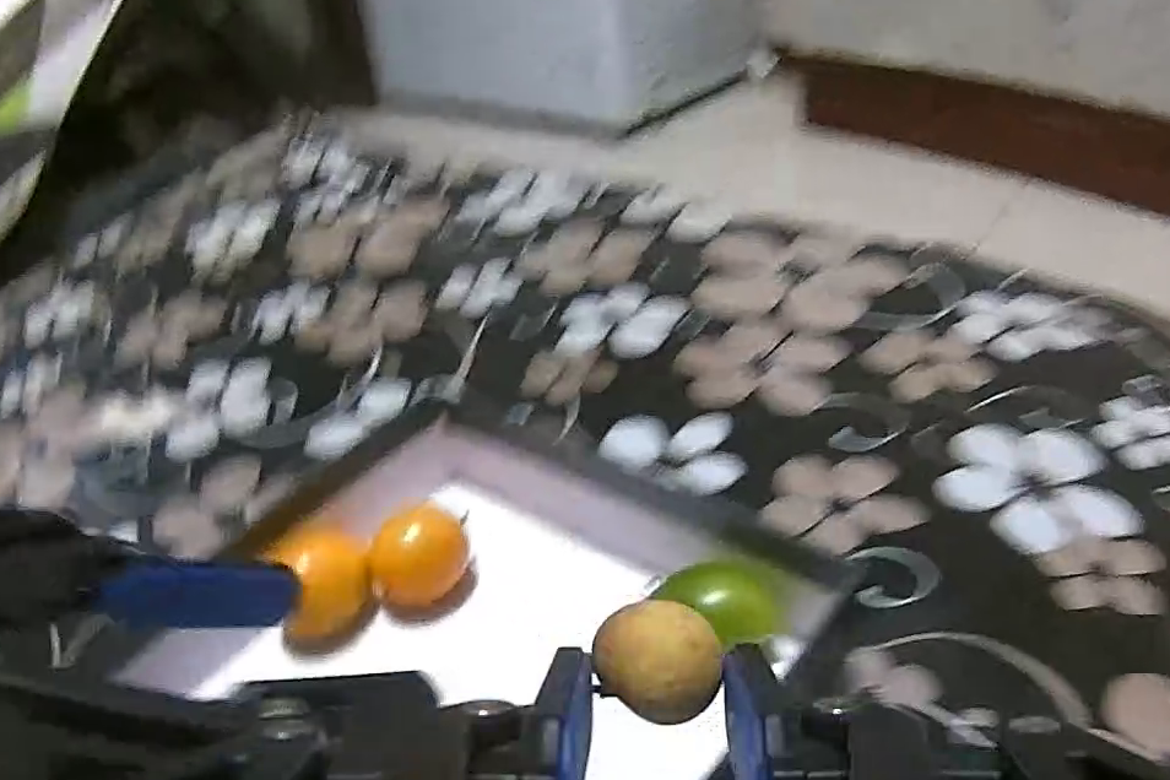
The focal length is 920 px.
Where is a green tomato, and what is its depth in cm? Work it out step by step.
Pixel: (735, 597)
Edges: (686, 568), (779, 632)
Span in the image = √((779 − 686)² + (632 − 568)²) = 113 px
Actual span ≈ 3.3 cm
Depth = focal length × actual span / span in the image = 920 × 3.3 / 113 = 26.9 cm
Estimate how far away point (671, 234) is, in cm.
50.5
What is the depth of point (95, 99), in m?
1.02
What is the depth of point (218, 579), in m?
0.22
